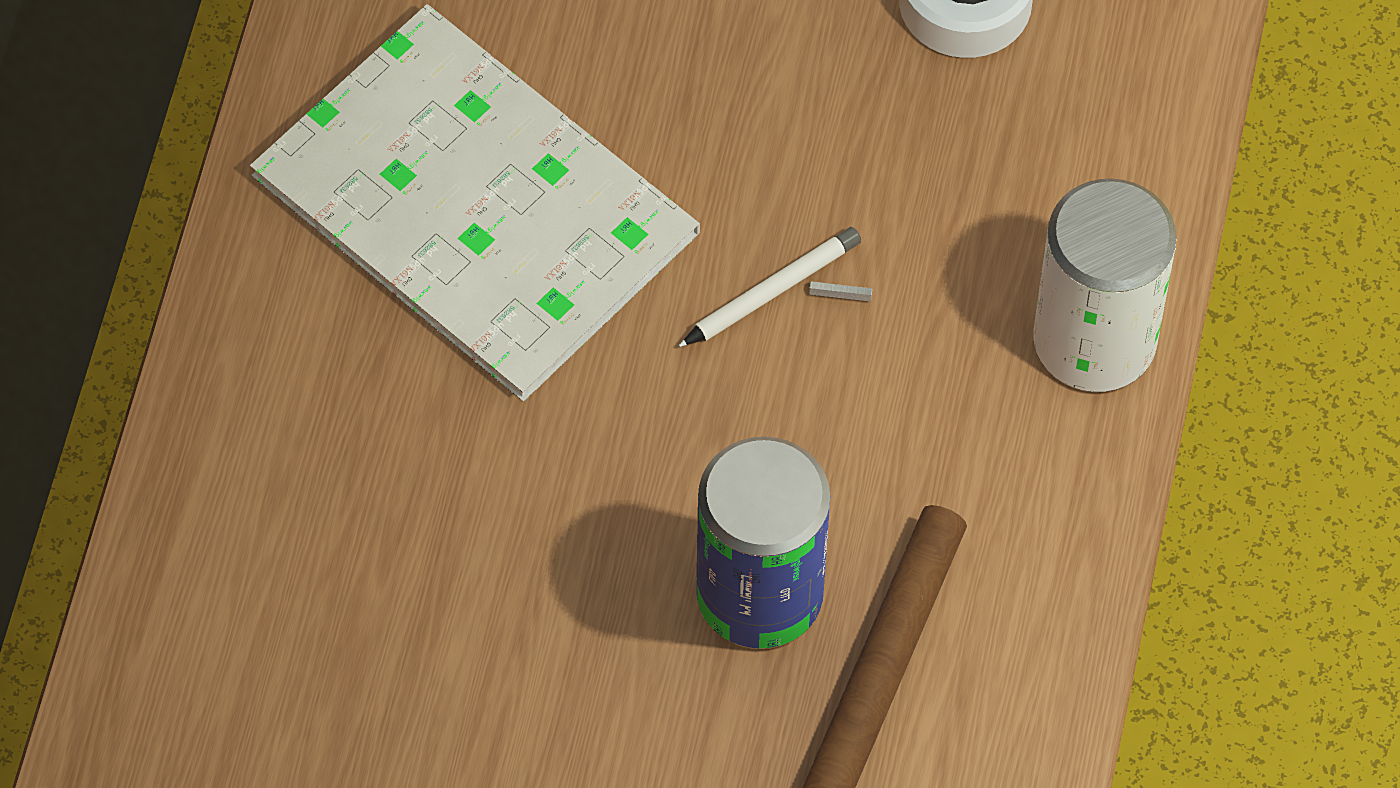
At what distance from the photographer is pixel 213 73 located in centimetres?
357.4

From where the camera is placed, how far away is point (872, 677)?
265.6 centimetres

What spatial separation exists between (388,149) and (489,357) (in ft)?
0.454

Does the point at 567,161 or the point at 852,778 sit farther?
the point at 567,161

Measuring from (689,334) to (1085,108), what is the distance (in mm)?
260

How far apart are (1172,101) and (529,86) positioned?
1.151 feet

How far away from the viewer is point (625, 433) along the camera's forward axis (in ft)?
9.011

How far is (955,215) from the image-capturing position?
2807mm

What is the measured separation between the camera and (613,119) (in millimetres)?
2832

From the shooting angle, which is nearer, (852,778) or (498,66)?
(852,778)

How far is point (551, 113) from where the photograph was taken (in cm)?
282.0

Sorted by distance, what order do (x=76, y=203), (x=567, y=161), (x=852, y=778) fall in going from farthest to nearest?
(x=76, y=203) > (x=567, y=161) > (x=852, y=778)

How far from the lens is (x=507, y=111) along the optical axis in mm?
2821

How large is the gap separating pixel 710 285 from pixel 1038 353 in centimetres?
18.0

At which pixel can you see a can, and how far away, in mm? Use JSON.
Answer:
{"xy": [762, 542], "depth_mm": 2584}

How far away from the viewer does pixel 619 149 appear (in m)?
2.824

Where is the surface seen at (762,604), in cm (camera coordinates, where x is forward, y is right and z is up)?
(263.7, 3.2, -10.7)

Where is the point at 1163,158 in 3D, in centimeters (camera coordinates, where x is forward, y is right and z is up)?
(282.4, 25.2, 12.8)

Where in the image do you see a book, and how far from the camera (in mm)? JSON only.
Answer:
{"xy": [475, 201], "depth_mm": 2795}
